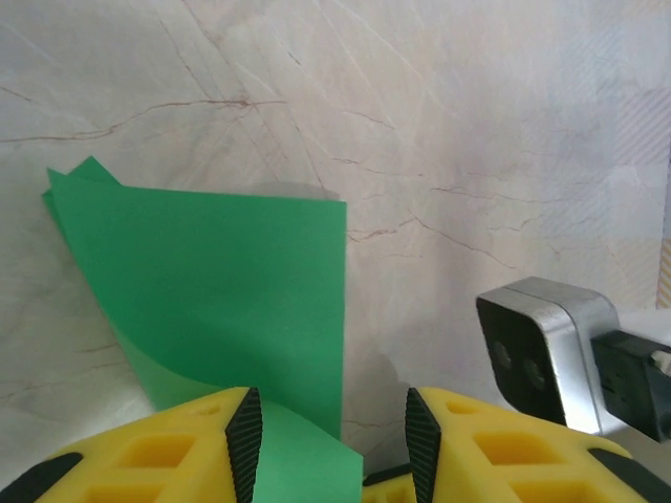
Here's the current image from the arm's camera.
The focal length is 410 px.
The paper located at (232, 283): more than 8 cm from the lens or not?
Yes
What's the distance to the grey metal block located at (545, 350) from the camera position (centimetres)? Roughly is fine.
11 cm
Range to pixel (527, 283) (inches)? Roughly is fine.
6 in
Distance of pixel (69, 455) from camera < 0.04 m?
No
